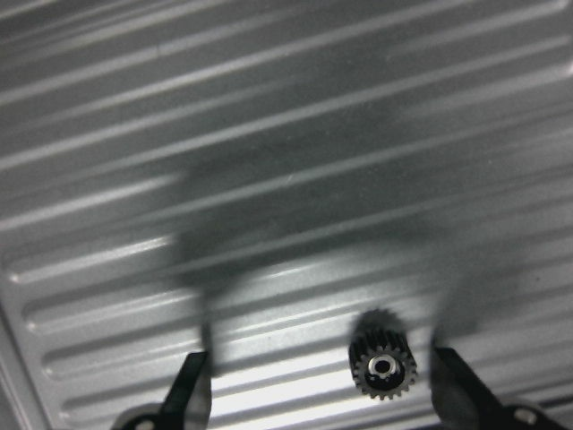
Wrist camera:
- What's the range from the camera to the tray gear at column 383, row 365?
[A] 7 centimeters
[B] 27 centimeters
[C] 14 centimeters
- C
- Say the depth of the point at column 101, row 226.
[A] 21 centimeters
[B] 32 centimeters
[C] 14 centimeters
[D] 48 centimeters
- C
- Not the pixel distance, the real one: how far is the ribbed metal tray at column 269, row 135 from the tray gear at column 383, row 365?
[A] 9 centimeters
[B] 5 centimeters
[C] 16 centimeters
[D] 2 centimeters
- A
